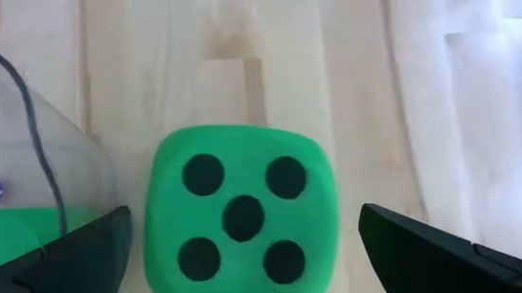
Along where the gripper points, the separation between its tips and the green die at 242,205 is 0.014 m.
